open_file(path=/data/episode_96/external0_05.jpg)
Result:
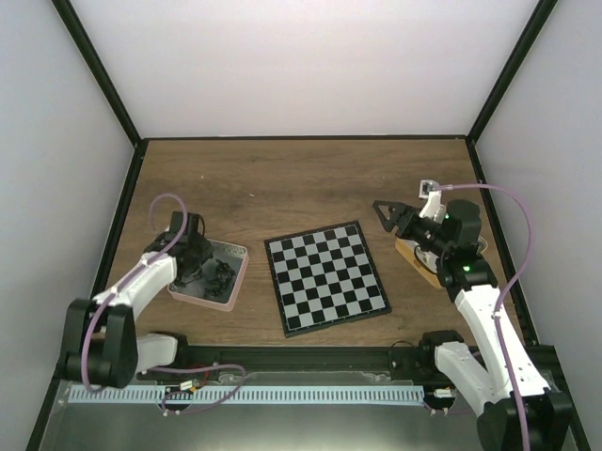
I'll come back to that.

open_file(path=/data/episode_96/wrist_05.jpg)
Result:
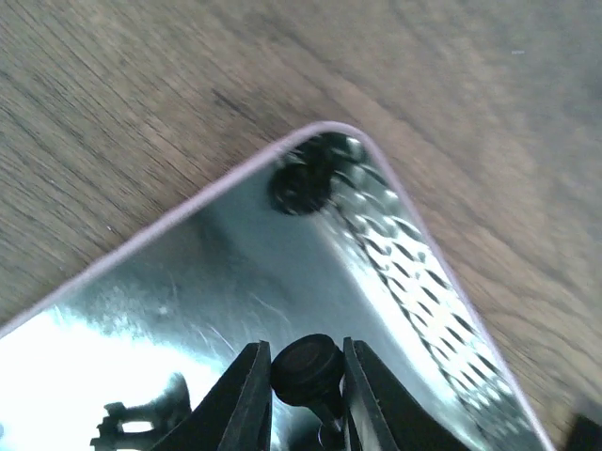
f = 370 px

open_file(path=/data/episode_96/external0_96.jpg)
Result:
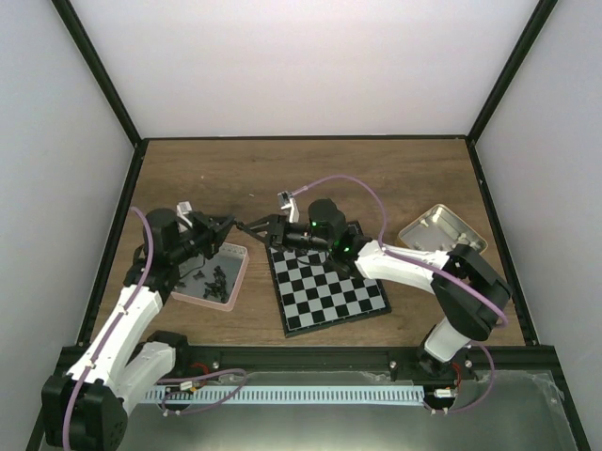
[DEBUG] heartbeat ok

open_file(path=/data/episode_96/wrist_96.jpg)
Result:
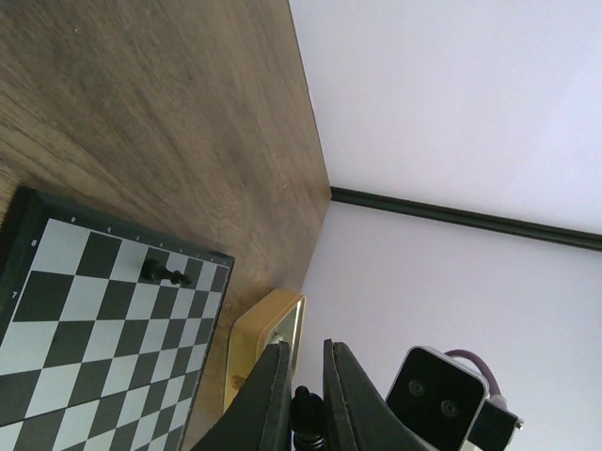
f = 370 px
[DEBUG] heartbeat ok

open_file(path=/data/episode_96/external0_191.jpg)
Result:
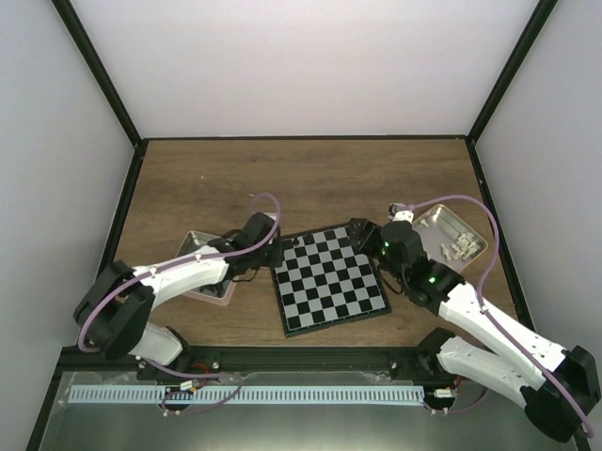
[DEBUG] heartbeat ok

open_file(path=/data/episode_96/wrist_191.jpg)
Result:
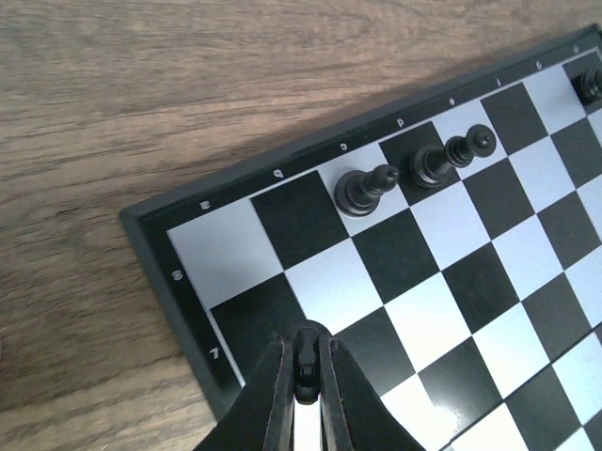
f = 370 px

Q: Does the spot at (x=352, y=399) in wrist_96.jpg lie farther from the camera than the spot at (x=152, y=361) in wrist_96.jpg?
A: No.
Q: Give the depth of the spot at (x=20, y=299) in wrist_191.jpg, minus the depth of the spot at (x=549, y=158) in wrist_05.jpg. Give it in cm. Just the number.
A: -3.8
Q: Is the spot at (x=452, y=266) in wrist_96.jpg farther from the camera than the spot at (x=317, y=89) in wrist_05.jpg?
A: Yes.
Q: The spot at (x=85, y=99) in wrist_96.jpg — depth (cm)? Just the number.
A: 25.0
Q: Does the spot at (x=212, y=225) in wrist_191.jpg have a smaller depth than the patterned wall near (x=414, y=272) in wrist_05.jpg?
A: No.
